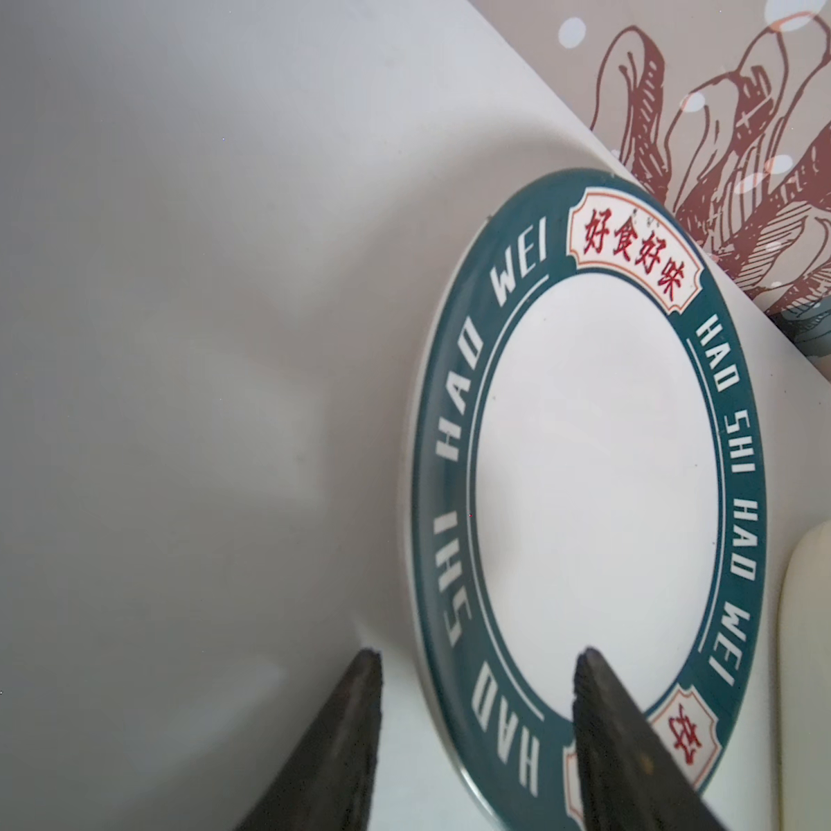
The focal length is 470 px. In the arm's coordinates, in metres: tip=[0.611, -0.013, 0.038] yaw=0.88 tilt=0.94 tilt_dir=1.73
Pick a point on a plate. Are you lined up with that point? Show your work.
Plate: at (582, 512)
Going straight down, the gripper lands at: (465, 666)
Gap right in the picture: about 0.055 m
Gap up in the picture: about 0.028 m
Picture right, in the arm's axes = (cos(yaw), sin(yaw)) = (cos(0.88), sin(0.88)) = (0.637, 0.771)
Picture up, in the arm's axes = (-sin(yaw), cos(yaw)) = (-0.771, 0.637)
Move = gap right * picture right + gap up * picture up = 0.055 * (0.637, 0.771) + 0.028 * (-0.771, 0.637) = (0.013, 0.060) m
Goal = tip + move = (0.611, -0.013) + (0.013, 0.060) = (0.624, 0.047) m
Distance to move = sqrt(0.013^2 + 0.060^2) = 0.061 m
Lined up (within 0.02 m)? 0.061 >= 0.02, so no
